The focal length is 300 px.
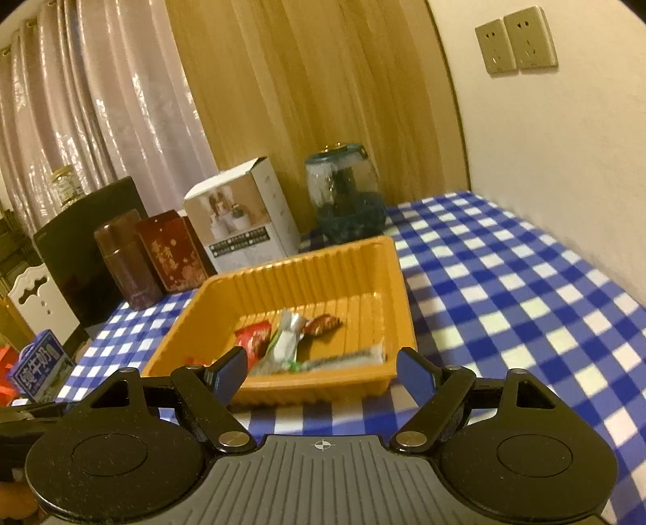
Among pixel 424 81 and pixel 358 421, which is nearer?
pixel 358 421

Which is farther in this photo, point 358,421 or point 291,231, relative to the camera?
point 291,231

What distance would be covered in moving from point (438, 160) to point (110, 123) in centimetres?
158.4

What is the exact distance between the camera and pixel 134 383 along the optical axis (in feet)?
0.237

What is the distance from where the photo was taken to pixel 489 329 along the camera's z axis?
0.898 ft

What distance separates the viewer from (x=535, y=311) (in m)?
0.267

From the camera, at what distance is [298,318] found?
352mm

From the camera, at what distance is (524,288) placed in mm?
302

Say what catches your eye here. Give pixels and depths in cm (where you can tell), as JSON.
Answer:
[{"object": "blue milk carton", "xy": [38, 366]}, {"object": "tray", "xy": [307, 259], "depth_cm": 38.9}]

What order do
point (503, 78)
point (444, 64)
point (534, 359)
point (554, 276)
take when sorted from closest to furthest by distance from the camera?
point (534, 359) → point (554, 276) → point (503, 78) → point (444, 64)

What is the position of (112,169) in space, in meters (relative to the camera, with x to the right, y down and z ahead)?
(-1.125, -0.586, 1.249)

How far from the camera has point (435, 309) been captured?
0.327 metres

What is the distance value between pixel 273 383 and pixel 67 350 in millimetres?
1521

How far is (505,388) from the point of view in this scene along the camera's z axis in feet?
0.233

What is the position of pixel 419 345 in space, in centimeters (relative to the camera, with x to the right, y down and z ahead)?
(9.8, 6.7, 29.1)

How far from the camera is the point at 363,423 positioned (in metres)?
0.234

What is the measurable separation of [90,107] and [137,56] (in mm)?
376

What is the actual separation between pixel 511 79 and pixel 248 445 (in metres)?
0.521
